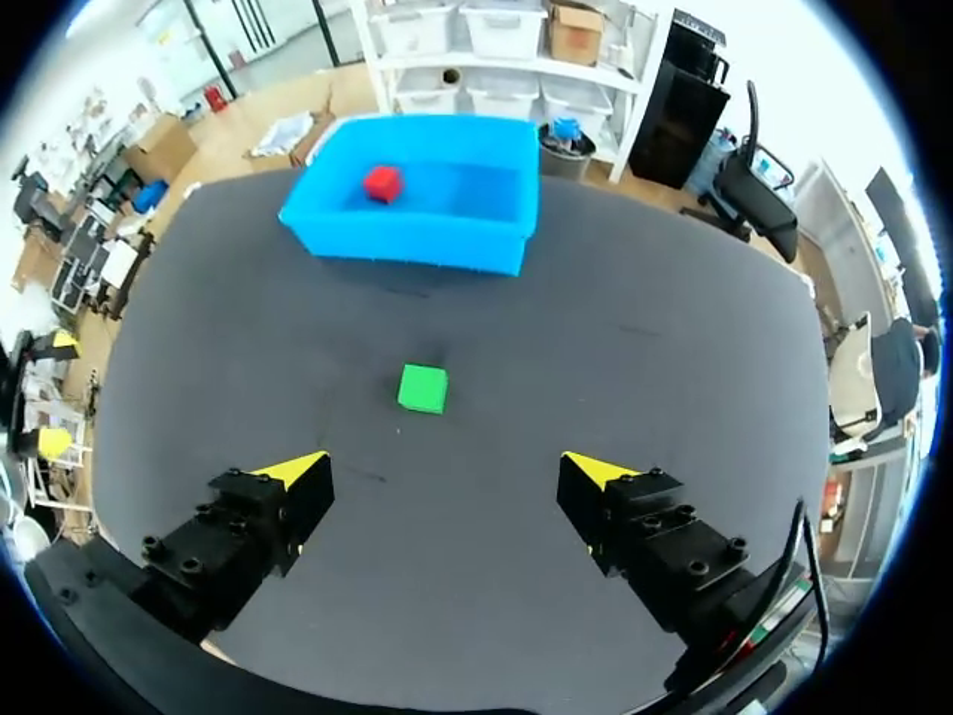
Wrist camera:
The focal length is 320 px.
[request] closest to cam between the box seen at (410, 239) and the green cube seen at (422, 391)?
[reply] It looks like the green cube is nearer.
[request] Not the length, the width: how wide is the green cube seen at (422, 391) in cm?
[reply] It measures about 3.4 centimeters.
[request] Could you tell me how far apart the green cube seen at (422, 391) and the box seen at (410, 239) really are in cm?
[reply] roughly 12.6 centimeters
